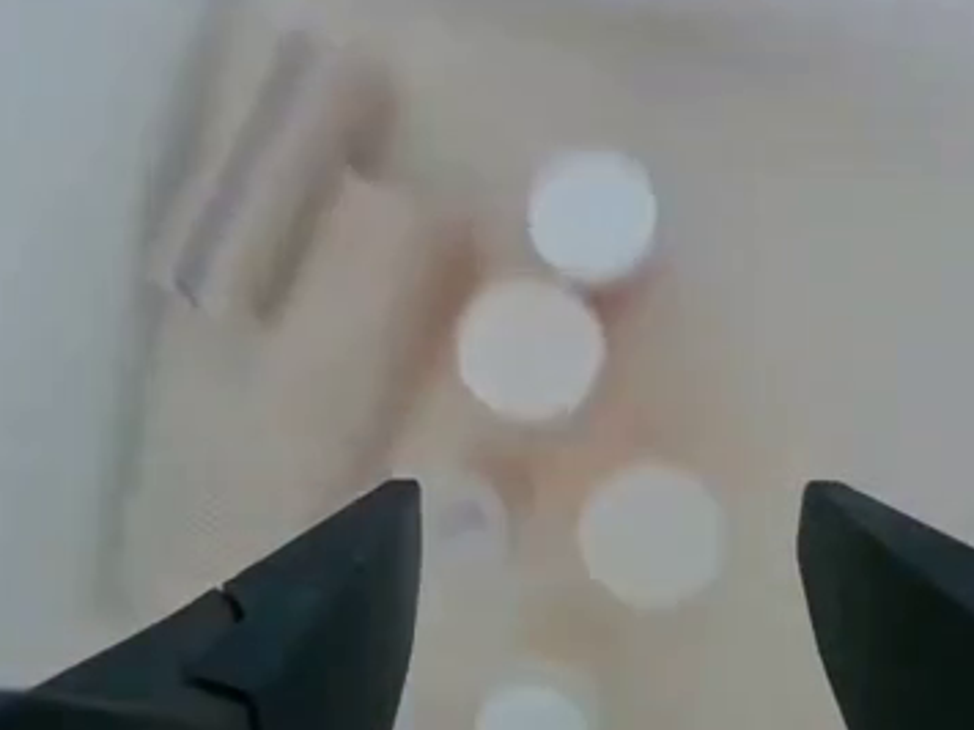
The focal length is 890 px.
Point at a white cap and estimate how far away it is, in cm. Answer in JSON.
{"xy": [530, 325], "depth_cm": 28.4}
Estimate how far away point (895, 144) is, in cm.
32.8
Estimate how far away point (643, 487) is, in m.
0.276
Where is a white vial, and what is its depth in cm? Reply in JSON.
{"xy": [596, 215], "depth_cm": 26.3}
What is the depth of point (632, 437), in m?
0.334
